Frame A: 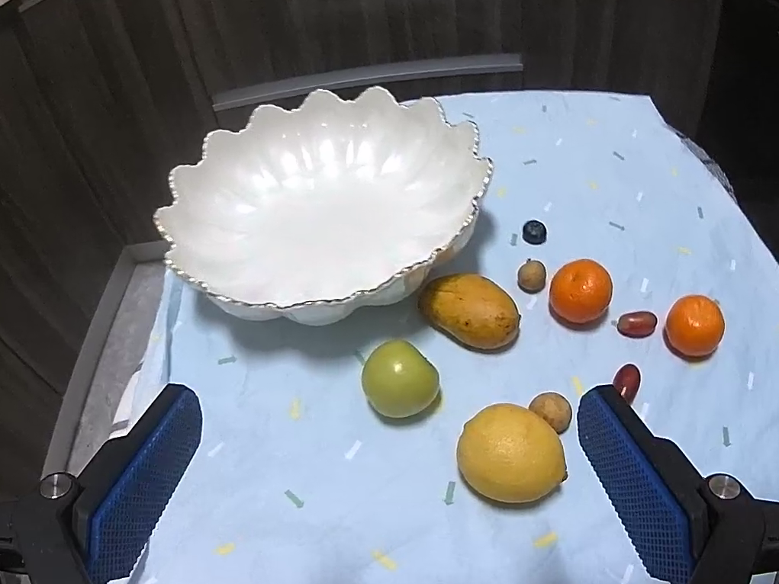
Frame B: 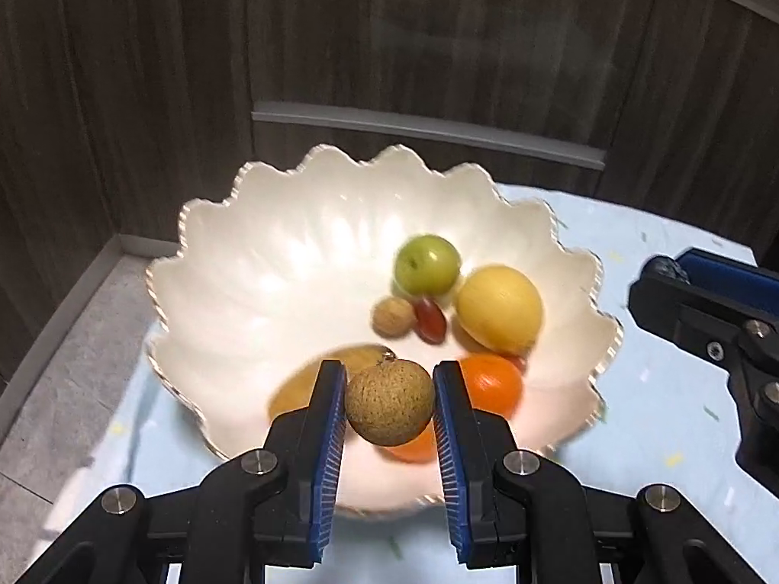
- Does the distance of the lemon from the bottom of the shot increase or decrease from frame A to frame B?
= increase
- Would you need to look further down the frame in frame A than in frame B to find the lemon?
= yes
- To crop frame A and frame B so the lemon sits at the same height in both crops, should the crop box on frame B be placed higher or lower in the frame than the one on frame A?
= higher
